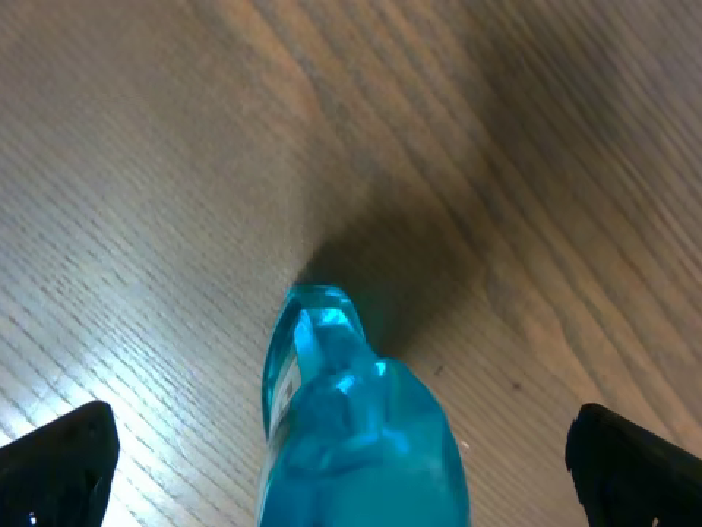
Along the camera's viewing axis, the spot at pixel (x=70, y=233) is 18 cm out.
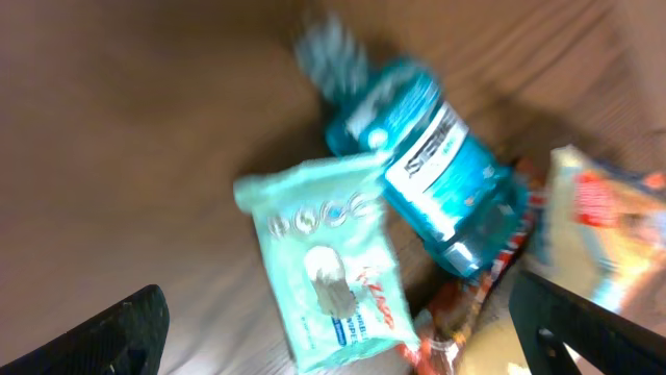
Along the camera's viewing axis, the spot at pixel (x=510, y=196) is 22 cm out.
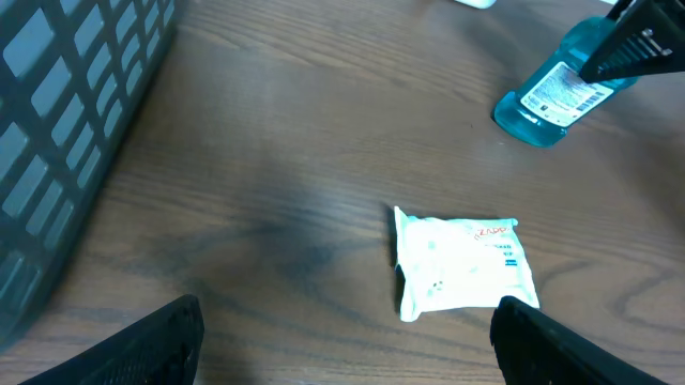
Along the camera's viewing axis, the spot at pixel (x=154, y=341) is 8 cm out.
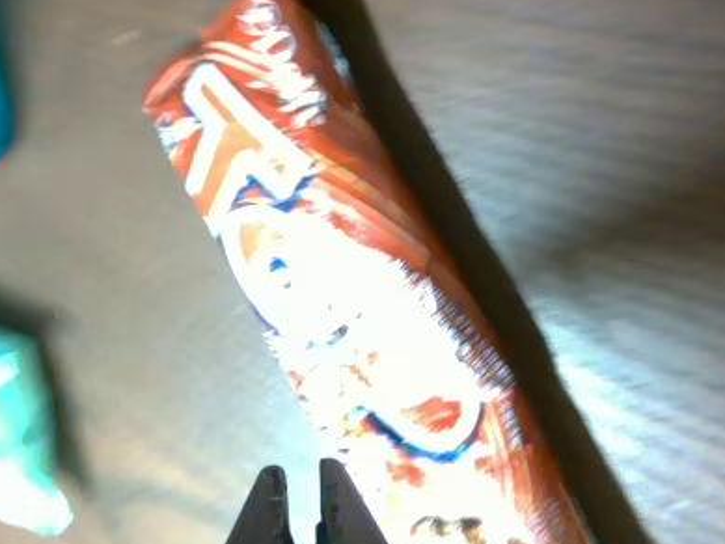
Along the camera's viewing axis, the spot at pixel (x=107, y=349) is 19 cm out.
